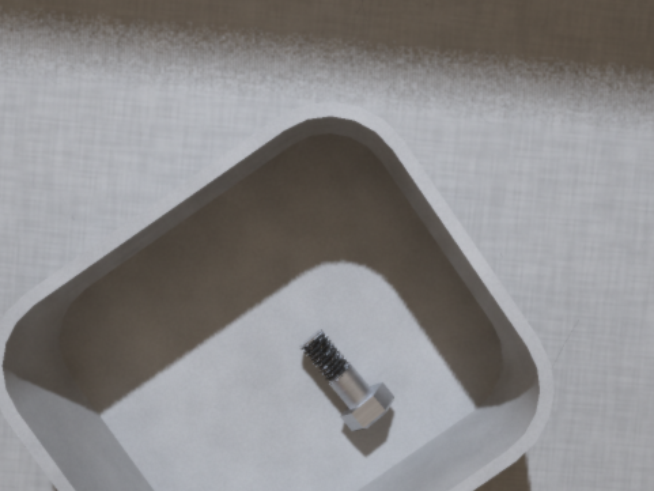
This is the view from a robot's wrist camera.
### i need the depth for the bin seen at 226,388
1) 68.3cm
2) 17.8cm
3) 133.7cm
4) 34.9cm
4

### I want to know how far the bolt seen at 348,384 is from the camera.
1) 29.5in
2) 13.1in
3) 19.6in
2

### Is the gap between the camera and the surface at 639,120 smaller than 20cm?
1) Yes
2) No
2

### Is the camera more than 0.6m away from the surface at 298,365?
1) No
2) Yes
1

